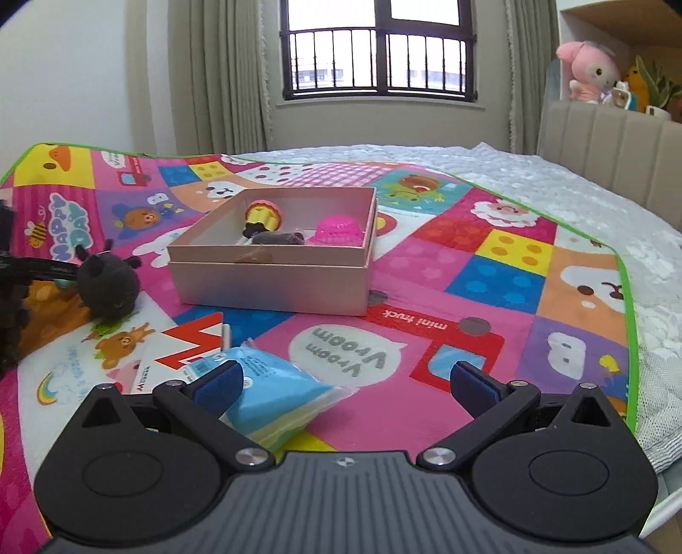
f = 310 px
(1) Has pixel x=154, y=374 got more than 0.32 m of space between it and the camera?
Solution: No
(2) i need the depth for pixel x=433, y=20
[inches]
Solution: The camera sees pixel x=433, y=20 at a depth of 63.9 in.
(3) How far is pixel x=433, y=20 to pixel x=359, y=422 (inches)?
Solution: The straight-line distance between pixel x=433, y=20 and pixel x=359, y=422 is 100.4 in.
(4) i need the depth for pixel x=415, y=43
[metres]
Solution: Looking through the camera, pixel x=415, y=43 is about 1.731 m away.
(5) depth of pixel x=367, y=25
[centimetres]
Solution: The camera is separated from pixel x=367, y=25 by 167.4 cm.
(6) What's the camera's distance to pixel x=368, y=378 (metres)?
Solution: Along the camera's viewing axis, pixel x=368, y=378 is 0.216 m out.
